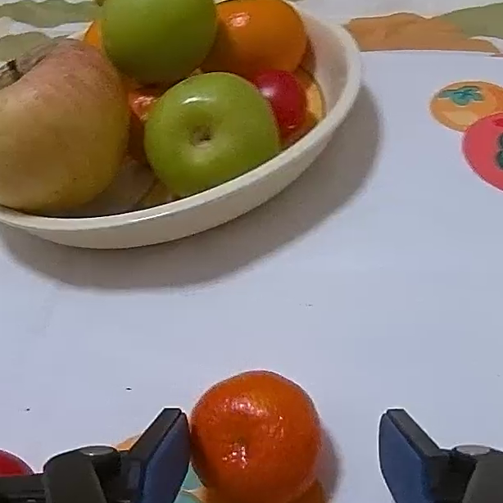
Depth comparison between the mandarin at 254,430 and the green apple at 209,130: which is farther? the green apple
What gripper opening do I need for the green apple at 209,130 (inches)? 2.0 in
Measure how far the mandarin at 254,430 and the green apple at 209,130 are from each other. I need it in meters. 0.118 m
